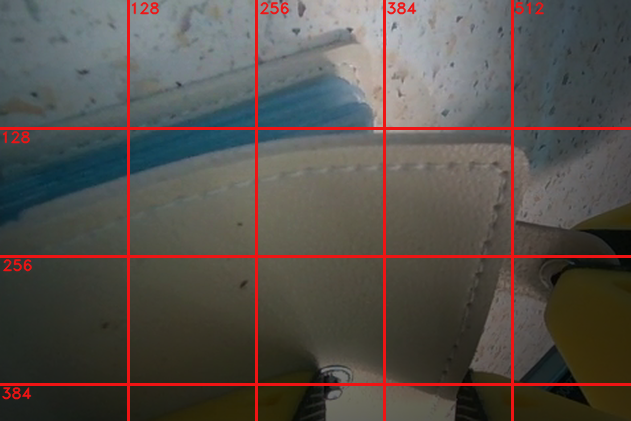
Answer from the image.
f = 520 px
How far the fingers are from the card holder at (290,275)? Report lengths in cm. 3.7
